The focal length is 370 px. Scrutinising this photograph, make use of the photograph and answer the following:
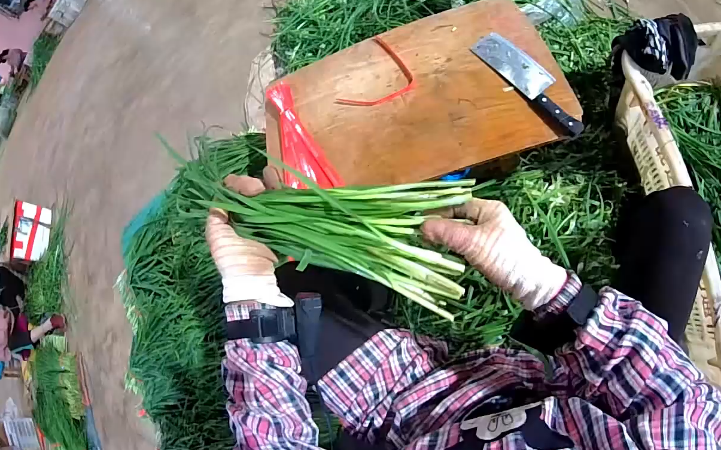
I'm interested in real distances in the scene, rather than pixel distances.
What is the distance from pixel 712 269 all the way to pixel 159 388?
1.27 m

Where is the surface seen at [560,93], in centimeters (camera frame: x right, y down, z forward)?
(33.9, -22.8, 53.5)

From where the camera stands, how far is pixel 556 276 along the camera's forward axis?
29.6 centimetres

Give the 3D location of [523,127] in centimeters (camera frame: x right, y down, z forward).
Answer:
(26.9, -16.4, 55.6)

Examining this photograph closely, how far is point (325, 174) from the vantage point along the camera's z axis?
0.67 metres

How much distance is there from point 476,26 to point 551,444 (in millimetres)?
715

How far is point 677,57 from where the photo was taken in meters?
0.42

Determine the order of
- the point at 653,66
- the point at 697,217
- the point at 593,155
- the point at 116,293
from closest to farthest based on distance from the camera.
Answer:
the point at 697,217 < the point at 653,66 < the point at 593,155 < the point at 116,293

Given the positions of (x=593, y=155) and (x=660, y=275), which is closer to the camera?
(x=660, y=275)

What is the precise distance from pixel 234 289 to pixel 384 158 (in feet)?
1.21

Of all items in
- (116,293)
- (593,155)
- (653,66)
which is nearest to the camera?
(653,66)

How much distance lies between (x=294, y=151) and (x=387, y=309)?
0.39 metres

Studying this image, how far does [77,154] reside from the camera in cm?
171.8

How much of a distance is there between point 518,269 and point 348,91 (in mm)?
535

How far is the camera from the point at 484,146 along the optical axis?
1.881 feet

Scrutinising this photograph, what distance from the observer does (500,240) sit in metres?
0.31

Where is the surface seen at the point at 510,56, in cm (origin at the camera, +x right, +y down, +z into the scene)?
(27.0, -31.3, 58.6)

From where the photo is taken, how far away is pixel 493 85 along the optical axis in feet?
1.96

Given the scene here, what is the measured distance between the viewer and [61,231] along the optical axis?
1.60m

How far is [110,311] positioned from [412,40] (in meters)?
1.55

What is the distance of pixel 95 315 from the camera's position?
4.398 feet

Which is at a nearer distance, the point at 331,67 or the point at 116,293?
the point at 331,67
